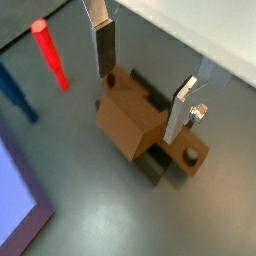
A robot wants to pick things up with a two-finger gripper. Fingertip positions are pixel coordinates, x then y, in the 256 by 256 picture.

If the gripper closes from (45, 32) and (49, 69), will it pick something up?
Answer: Yes

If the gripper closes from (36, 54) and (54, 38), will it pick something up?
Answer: Yes

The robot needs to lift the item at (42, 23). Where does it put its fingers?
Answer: [[35, 56], [61, 42]]

